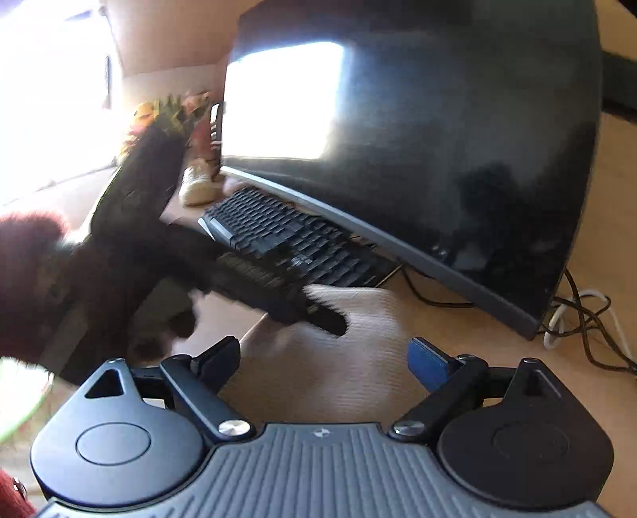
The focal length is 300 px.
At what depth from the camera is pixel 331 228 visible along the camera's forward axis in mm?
421

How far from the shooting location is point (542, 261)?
177 mm

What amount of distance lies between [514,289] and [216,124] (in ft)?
3.414

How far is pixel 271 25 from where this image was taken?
0.407 meters

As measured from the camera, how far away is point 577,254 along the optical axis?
289 mm

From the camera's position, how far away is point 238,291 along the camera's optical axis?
15.8 cm

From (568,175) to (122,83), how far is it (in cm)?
209.0

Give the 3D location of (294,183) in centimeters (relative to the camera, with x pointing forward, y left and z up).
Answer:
(44.8, 5.4, 13.8)

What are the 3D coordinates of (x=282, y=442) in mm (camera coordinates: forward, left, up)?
(49, 9, -33)

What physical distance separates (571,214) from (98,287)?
0.990 ft

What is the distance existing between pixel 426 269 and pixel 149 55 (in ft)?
5.689

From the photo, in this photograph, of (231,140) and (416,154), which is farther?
(231,140)

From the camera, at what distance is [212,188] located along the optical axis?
717 millimetres

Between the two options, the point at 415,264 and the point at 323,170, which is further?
the point at 323,170

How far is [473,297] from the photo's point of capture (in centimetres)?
23.8

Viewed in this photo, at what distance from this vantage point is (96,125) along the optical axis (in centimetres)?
129.7

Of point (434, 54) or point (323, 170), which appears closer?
point (434, 54)

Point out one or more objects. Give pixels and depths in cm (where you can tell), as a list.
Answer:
- potted plant (171, 116)
- small shoe-shaped ornament (199, 183): 69.1 cm
